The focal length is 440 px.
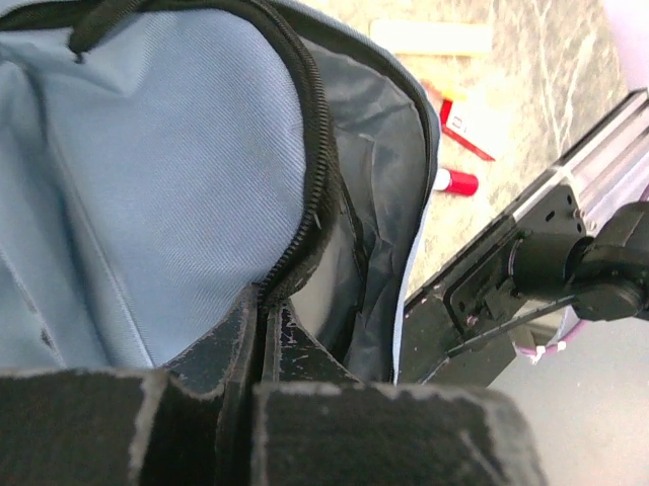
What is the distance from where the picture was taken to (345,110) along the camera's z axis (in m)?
0.271

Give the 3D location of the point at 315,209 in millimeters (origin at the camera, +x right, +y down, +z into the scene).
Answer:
(-3, -11, 138)

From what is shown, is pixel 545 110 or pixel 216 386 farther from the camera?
pixel 545 110

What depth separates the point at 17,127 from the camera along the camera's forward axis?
0.613ft

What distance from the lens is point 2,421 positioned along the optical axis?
3.0 centimetres

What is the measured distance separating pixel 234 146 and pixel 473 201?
1.036 ft

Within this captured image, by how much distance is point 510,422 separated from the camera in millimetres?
34

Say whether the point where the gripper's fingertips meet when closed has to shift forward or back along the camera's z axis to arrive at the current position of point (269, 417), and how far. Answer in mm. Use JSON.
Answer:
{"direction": "back", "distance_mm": 116}

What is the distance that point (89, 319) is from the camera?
20.4 centimetres

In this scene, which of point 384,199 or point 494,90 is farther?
point 494,90

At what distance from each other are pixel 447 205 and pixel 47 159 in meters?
0.319

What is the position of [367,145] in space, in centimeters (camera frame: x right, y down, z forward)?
(2.7, -6.3, 28.4)

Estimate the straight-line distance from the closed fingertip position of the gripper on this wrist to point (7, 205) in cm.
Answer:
12.3

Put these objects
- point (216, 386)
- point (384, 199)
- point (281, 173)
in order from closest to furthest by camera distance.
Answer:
point (216, 386) → point (281, 173) → point (384, 199)

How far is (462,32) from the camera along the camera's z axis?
1.252ft

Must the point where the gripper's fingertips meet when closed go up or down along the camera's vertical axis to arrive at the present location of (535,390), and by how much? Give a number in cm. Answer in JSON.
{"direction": "down", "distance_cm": 13.8}

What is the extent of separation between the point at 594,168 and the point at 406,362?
321 mm

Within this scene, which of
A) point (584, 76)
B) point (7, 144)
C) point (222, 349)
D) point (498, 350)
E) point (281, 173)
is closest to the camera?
point (222, 349)

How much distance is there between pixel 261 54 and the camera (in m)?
0.146

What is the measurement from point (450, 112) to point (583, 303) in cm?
18.7

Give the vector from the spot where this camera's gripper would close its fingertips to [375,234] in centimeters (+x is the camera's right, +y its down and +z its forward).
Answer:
(5.2, -2.4, 14.6)

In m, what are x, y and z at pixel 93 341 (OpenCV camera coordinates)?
(-0.113, 0.048, 0.204)

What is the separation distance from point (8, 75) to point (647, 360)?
73.0 cm

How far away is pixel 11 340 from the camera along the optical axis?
214 millimetres

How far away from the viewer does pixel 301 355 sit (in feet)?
0.286

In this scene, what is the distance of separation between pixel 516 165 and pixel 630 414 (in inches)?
14.94
